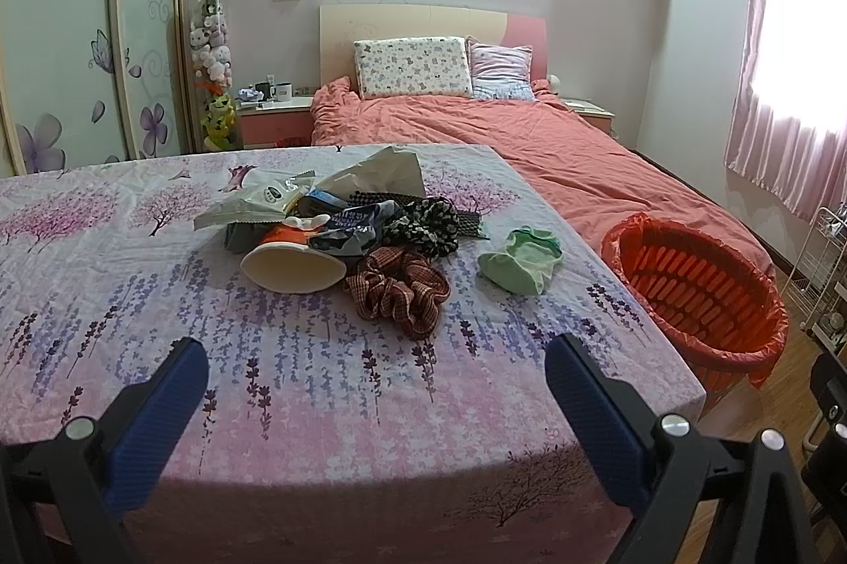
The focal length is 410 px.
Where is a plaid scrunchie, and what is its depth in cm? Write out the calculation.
Position in the image: (393, 283)
Edges: (356, 268), (438, 306)
Size in the image = √((438 − 356)² + (306 − 268)²) = 90 px
True size ≈ 7.5 cm
Depth = focal length × true size / size in the image = 410 × 7.5 / 90 = 34.2 cm
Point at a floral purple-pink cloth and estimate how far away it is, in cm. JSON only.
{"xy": [342, 448], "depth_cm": 22.2}
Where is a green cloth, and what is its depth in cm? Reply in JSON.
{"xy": [522, 268], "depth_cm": 34.2}
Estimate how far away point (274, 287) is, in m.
0.349
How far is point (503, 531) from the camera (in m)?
0.224
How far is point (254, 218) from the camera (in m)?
0.372
